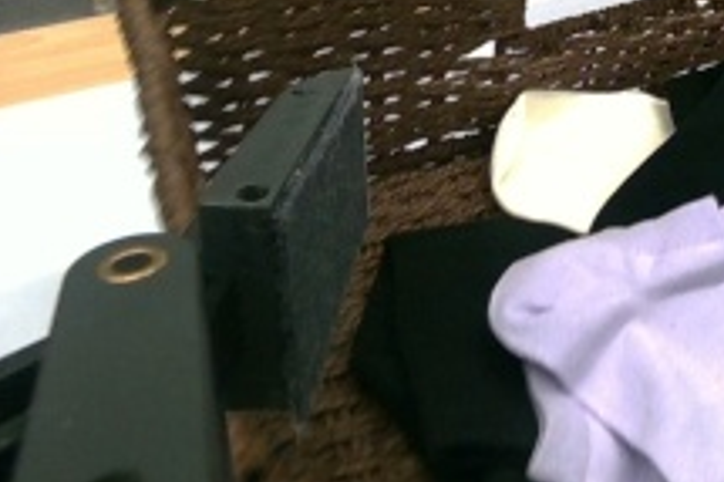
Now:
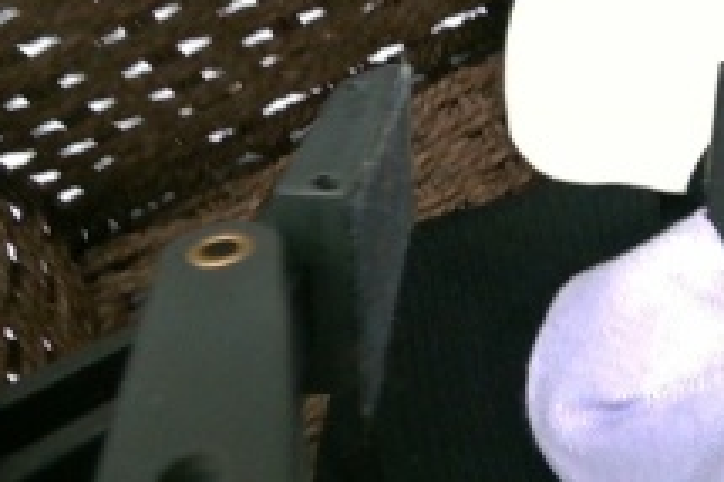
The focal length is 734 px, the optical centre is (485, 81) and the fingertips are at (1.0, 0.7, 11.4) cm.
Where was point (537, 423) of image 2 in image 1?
[494, 318]
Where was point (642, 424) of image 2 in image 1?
[553, 316]
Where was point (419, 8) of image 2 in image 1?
[447, 114]
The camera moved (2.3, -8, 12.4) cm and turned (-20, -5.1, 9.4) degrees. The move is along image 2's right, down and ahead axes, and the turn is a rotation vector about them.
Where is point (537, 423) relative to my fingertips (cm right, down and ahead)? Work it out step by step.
Match in image 1: (494, 318)
Lens distortion: small
Corrected for the turn = (494, 318) rotated by (20, 5.1, -9.4) degrees = (574, 46)
Shift in y = 46 - 423 = -377 px
Pixels from centre = 46 - 81 = -35 px
Depth = (focal length × move down - pixels from centre × move ahead) / shift = (734 × (-8) - (-35) × 12.4) / (-377) = (-5872 - (-434)) / (-377) = -5438 / (-377) = 14.4 cm
Right of the camera = (x - centre x) × depth / focal length = (537 - 485) × 14.4 / 734 = 1.0 cm
Down from the camera = (y - centre y) × depth / focal length = (423 - 81) × 14.4 / 734 = 6.7 cm
From the fingertips = (right, down, depth) - fingertips = (1.0, 6.7, 14.4) - (1.0, 0.7, 11.4) = (0.0, 6.0, 3.0) cm
Between the fingers? no
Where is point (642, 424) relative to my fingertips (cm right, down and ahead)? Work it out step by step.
Match in image 1: (553, 316)
Lens distortion: small
Corrected for the turn = (553, 316) rotated by (20, 5.1, -9.4) degrees = (631, 36)
Shift in y = 36 - 424 = -388 px
Pixels from centre = 36 - 81 = -45 px
Depth = (focal length × move down - pixels from centre × move ahead) / shift = (734 × (-8) - (-45) × 12.4) / (-388) = (-5872 - (-558)) / (-388) = -5314 / (-388) = 13.7 cm
Right of the camera = (x - centre x) × depth / focal length = (642 - 485) × 13.7 / 734 = 2.9 cm
Down from the camera = (y - centre y) × depth / focal length = (424 - 81) × 13.7 / 734 = 6.4 cm
From the fingertips = (right, down, depth) - fingertips = (2.9, 6.4, 13.7) - (1.0, 0.7, 11.4) = (1.9, 5.7, 2.3) cm
Between the fingers? no
